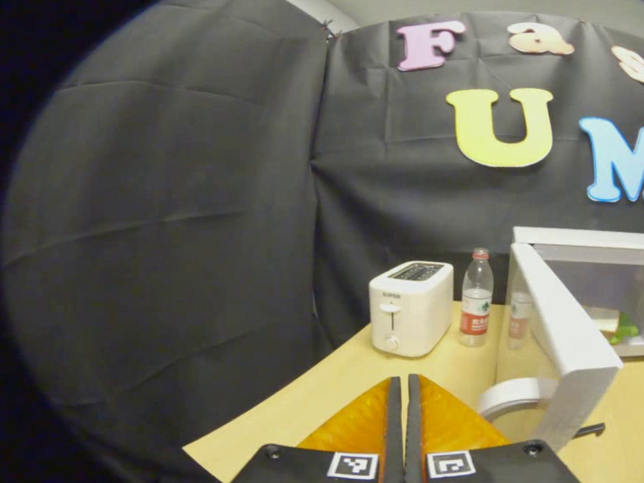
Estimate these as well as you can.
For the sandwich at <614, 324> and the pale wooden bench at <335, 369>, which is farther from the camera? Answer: the pale wooden bench
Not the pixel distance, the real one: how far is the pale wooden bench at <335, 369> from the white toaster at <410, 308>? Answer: around 21.4 centimetres
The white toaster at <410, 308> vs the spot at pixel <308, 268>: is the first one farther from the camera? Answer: nope
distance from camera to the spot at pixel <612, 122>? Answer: around 38.2 centimetres
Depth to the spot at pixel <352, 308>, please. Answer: around 103.3 centimetres
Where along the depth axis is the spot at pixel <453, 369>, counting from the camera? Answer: around 42.1 centimetres
